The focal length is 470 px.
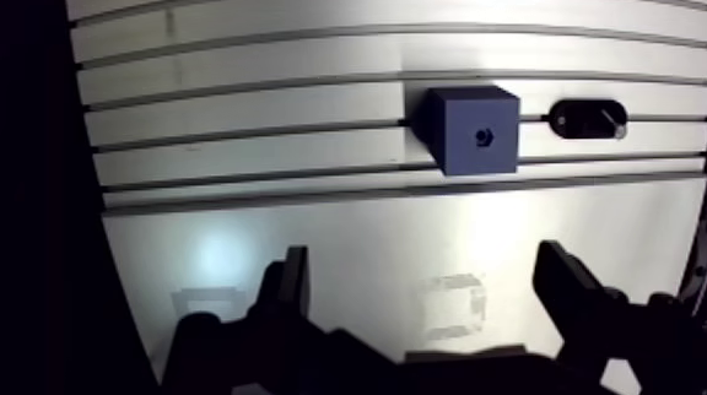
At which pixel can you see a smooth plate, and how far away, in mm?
(351,249), 537 mm

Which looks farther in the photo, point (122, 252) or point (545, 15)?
point (122, 252)

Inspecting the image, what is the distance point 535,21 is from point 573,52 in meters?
0.059

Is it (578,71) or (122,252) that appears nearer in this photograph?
(578,71)

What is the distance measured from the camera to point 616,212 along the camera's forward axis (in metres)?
0.534

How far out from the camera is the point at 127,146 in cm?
49.5

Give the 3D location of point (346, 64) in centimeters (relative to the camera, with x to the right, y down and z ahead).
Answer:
(-0.6, -13.5, 46.6)

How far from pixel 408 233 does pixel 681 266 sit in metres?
0.433

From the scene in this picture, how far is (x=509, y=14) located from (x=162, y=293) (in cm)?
52.3

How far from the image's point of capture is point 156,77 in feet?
1.513

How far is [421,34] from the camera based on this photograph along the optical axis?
45.7 centimetres

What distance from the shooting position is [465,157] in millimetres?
437

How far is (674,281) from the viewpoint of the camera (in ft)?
1.904

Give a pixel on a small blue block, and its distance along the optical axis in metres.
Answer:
(470,131), 0.428 metres

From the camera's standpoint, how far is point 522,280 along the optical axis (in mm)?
565

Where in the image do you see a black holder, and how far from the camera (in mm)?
(588, 119), 479 mm

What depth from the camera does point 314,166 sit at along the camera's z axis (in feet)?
1.665

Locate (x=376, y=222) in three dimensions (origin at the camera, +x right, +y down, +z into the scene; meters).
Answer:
(0.025, 0.028, 0.524)

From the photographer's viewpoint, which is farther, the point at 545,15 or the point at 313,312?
the point at 313,312

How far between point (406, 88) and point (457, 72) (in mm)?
57
